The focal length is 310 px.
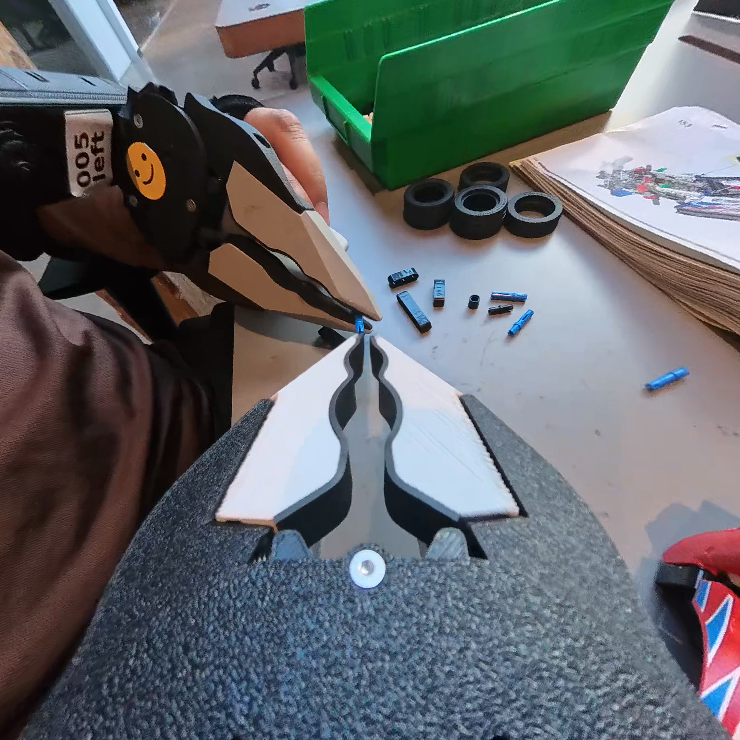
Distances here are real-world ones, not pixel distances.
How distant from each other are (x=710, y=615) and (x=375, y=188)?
1.194 ft

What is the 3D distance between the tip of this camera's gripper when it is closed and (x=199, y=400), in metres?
0.235

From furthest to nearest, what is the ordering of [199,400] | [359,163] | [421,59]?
[359,163] → [199,400] → [421,59]

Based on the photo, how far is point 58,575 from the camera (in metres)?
0.174

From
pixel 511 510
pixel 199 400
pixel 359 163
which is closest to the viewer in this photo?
pixel 511 510

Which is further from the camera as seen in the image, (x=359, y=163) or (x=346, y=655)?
(x=359, y=163)

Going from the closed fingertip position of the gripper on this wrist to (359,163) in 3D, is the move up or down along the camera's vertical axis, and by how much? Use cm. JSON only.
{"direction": "up", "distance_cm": 21.9}

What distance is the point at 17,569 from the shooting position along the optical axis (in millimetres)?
164

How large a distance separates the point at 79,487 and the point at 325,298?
0.191 metres

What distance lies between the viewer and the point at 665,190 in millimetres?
237

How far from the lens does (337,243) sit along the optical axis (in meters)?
0.162

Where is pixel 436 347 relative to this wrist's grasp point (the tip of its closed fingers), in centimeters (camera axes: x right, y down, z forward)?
(4.7, -0.2, 6.2)

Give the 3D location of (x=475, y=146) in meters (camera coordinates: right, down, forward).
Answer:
(0.105, -0.221, 0.307)

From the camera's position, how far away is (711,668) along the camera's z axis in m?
0.094

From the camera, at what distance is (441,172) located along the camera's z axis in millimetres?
319

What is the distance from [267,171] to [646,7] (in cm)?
36.5

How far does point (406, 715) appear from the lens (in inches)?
1.49

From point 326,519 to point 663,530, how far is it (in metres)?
0.170

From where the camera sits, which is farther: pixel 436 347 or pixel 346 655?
pixel 436 347

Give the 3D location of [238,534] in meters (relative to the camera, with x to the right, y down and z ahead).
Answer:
(-0.026, 0.032, 0.060)

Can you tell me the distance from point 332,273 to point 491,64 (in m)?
0.247

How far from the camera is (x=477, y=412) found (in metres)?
0.091

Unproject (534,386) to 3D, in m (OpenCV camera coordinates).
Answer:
(0.101, 0.010, 0.190)

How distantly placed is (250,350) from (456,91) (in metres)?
0.270

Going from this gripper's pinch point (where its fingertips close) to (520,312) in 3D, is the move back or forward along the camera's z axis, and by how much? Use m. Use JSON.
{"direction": "forward", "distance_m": 0.067}

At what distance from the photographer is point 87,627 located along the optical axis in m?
0.186
